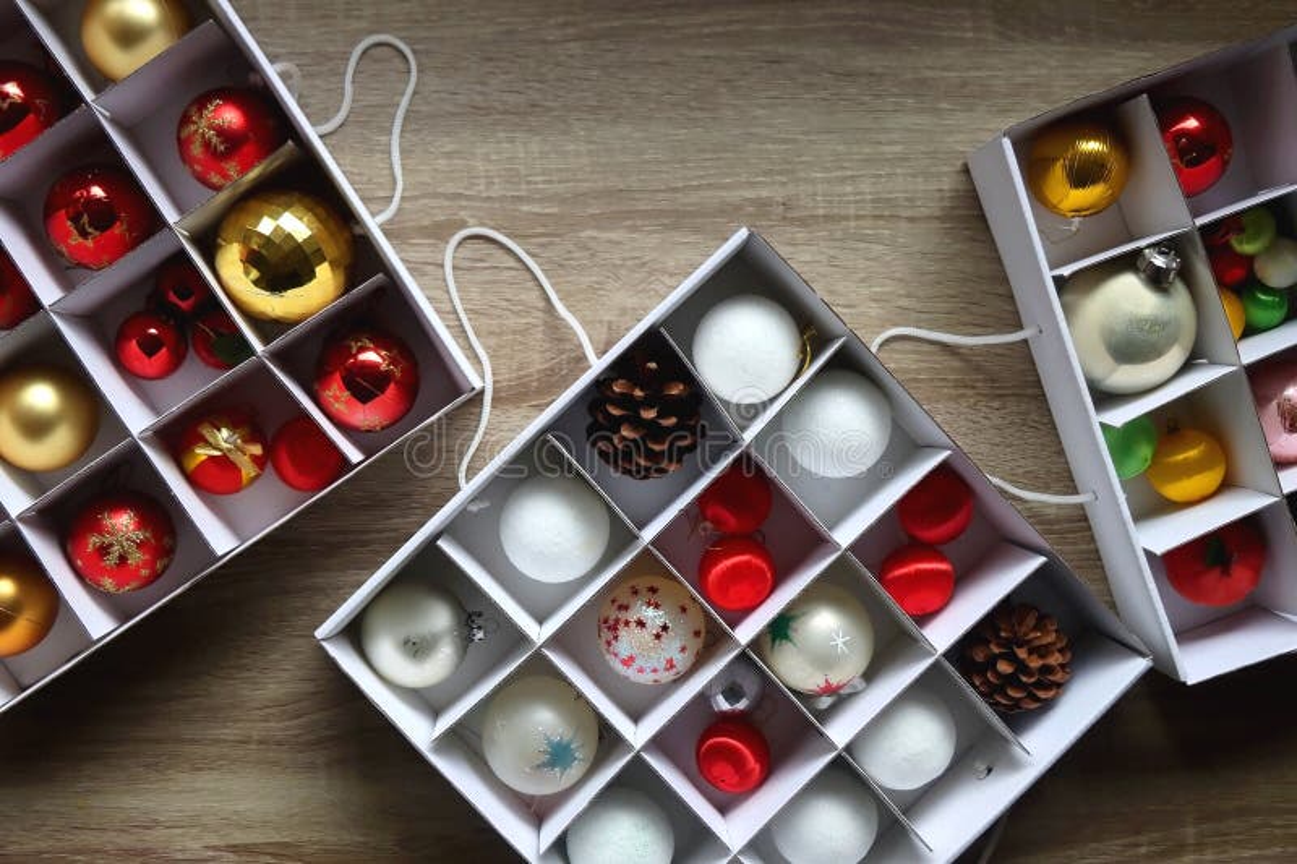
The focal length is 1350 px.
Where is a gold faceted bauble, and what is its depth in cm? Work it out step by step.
Position in the image: (284, 255)
Opposite edges: (216, 253), (354, 256)
Size in pixels = sqrt((354 - 216)^2 + (256 - 253)^2) = 138 px
True size ≈ 7.1 cm
Distance = focal length * true size / size in pixels = 1350 * 7.1 / 138 = 69.5 cm
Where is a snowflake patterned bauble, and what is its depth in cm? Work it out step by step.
Position in the image: (539, 735)
Opposite edges: (524, 676), (553, 791)
Size in pixels = sqrt((553 - 524)^2 + (791 - 676)^2) = 119 px
True size ≈ 6.4 cm
Distance = focal length * true size / size in pixels = 1350 * 6.4 / 119 = 72.6 cm
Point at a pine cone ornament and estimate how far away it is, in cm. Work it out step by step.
Position in the image: (646, 414)
Opposite edges: (636, 479), (655, 346)
Size in pixels = sqrt((655 - 636)^2 + (479 - 346)^2) = 134 px
True size ≈ 7.0 cm
Distance = focal length * true size / size in pixels = 1350 * 7.0 / 134 = 70.5 cm
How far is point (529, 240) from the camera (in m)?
0.771
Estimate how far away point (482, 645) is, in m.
0.768
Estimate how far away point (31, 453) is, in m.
0.715
